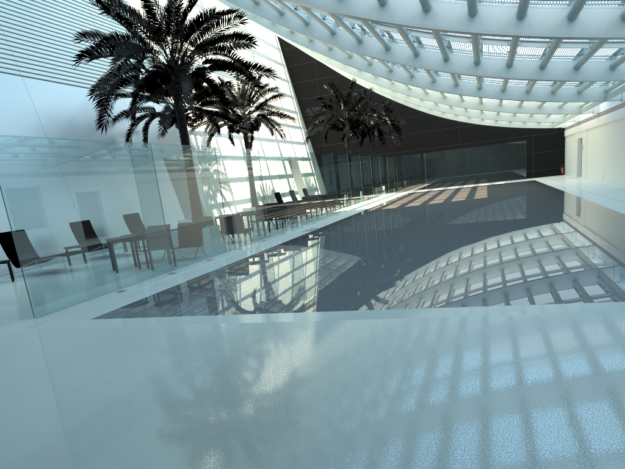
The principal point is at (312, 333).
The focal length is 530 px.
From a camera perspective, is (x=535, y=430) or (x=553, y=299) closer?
(x=535, y=430)

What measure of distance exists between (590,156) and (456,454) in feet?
103

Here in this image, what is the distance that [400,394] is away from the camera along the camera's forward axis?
3.80 m

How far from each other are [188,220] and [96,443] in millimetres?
9385

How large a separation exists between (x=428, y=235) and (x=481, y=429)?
1047cm

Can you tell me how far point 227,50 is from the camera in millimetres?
12929

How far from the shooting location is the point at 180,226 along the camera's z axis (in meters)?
11.9

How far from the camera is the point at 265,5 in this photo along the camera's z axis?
17.9 m

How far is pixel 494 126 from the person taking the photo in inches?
1520

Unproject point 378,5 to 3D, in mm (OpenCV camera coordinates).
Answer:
(1426, -7054, 11458)

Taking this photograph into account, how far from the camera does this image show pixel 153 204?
36.1 feet

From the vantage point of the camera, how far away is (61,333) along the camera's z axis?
689cm

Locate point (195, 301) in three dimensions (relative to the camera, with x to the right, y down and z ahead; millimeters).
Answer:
(-1807, -498, 8227)

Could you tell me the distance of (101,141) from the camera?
9.52 m

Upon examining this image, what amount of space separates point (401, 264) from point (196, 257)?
5.37m

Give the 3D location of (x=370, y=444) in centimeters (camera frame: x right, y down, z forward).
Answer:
(34, 66, 315)

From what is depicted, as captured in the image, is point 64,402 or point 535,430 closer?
point 535,430

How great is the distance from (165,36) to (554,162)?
33796 millimetres

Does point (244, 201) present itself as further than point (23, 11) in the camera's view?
No

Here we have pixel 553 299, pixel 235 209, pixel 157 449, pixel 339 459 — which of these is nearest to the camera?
pixel 339 459

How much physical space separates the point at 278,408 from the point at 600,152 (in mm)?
28457

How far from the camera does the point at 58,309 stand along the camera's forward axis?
852 cm

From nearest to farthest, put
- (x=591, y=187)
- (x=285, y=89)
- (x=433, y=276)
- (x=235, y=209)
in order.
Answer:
(x=433, y=276) → (x=235, y=209) → (x=591, y=187) → (x=285, y=89)
